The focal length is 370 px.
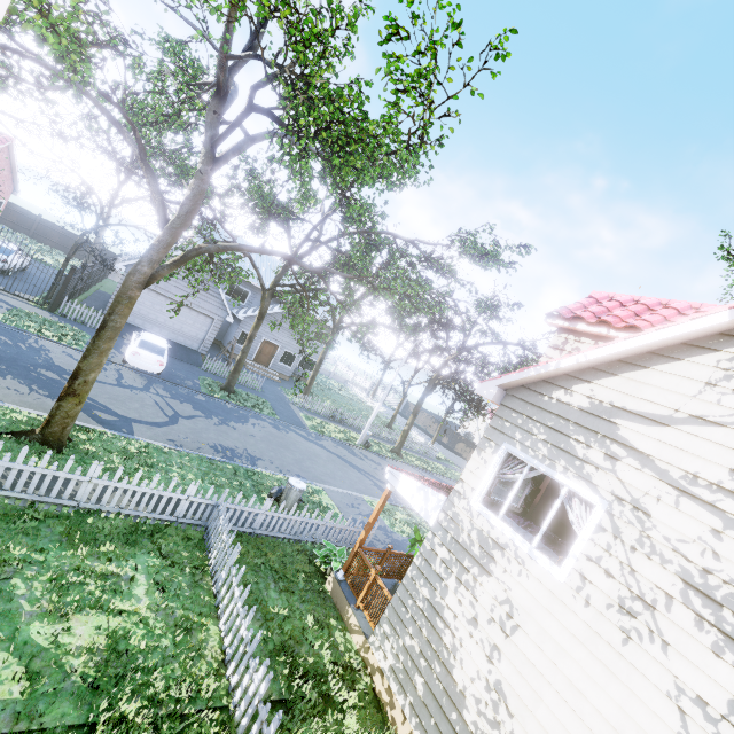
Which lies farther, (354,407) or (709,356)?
(354,407)

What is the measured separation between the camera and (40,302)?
19.2 m

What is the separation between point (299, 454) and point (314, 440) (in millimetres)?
3369

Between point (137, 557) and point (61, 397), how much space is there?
15.1 ft

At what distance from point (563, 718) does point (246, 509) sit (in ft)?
24.4

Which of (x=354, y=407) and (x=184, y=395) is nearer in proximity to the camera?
(x=184, y=395)

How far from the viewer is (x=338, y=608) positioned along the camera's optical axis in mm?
8766

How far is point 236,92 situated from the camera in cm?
1078

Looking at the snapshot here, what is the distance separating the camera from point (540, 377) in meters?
6.98

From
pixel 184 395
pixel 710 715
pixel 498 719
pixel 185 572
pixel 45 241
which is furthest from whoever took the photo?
pixel 45 241

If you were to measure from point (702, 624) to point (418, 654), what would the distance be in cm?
453

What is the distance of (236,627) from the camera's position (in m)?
6.29

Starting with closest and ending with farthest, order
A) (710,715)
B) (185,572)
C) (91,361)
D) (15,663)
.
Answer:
(710,715), (15,663), (185,572), (91,361)

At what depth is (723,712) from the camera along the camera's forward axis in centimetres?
395

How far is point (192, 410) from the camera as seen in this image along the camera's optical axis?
1634cm

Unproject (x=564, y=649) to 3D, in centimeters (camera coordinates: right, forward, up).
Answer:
(280, 520, -401)

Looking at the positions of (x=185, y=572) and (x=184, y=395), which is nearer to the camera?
(x=185, y=572)

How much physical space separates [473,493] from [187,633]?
567cm

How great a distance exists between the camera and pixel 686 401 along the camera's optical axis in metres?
5.23

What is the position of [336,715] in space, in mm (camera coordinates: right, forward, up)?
(-516, 6234, -5913)

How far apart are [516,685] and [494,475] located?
3116mm

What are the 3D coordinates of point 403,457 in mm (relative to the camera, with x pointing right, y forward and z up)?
(2829, 28734, -7049)

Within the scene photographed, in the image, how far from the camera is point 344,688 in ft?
22.2
